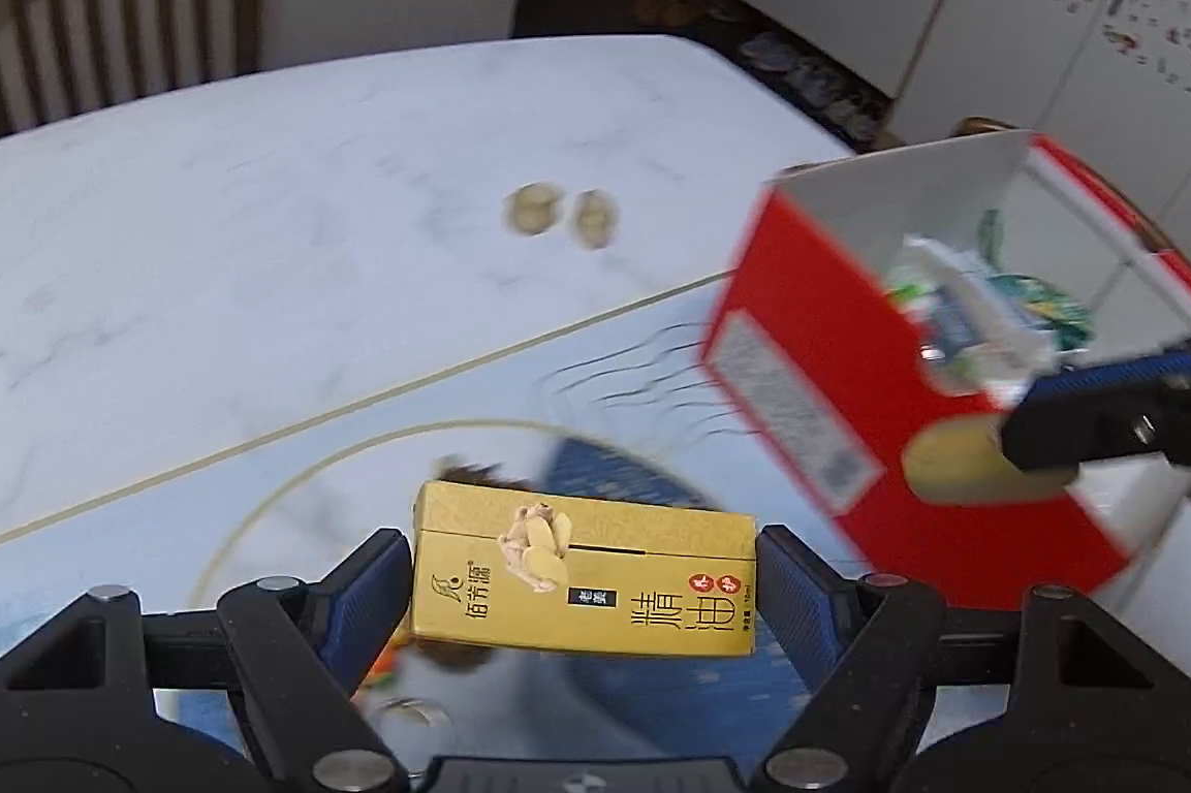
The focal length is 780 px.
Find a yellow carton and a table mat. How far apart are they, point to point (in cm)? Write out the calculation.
Yellow carton: pixel (586, 579), depth ≈ 14.3 cm
Table mat: pixel (632, 703), depth ≈ 26.5 cm
Gap in the image plane ≈ 8.7 cm
Depth gap = 26.5 - 14.3 = 12.2 cm
Distance = √(gap in the image plane² + depth gap²) = √(8.7² + 12.2²) = 15.0 cm
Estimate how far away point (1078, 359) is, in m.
0.460
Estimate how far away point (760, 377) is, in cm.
34.9
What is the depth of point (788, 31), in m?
2.400
